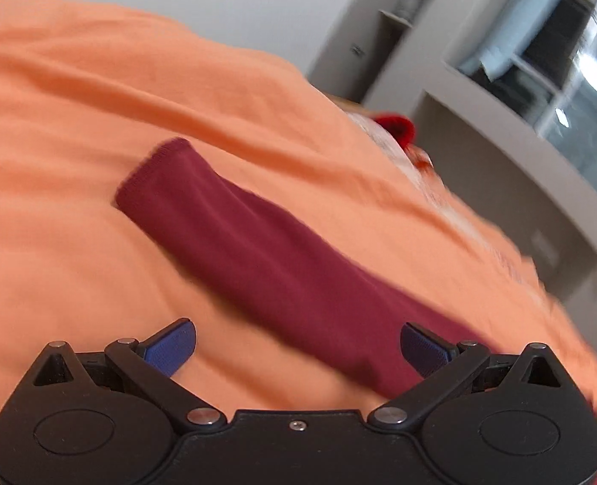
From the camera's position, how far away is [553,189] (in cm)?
123.1

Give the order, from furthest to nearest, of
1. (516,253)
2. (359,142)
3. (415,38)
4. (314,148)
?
1. (415,38)
2. (516,253)
3. (359,142)
4. (314,148)

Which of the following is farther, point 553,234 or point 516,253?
point 553,234

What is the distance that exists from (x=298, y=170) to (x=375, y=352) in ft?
0.679

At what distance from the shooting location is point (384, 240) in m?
0.341

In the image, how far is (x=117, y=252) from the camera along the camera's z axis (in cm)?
15.0

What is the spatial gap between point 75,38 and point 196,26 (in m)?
1.135

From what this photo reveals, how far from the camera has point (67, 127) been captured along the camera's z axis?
0.578 feet

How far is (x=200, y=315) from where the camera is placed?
158 mm

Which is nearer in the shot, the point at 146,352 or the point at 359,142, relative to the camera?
the point at 146,352

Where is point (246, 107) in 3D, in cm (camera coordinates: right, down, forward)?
(-5.8, -15.0, 32.9)

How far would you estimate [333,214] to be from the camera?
1.056 feet

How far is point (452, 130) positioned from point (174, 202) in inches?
86.37

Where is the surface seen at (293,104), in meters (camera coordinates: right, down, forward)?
(-0.007, -0.180, 0.389)

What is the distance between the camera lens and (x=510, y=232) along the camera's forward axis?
1824 mm

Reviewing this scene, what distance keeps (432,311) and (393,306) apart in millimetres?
68

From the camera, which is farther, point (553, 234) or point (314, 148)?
point (553, 234)

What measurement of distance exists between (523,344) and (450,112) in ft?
6.597

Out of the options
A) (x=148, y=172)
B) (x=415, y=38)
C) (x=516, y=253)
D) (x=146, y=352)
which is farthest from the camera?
(x=415, y=38)

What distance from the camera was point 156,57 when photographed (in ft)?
0.845

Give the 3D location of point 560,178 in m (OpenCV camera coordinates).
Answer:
(1.332, -0.339, 1.194)

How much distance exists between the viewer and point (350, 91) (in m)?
2.026

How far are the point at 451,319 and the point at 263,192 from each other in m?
0.220
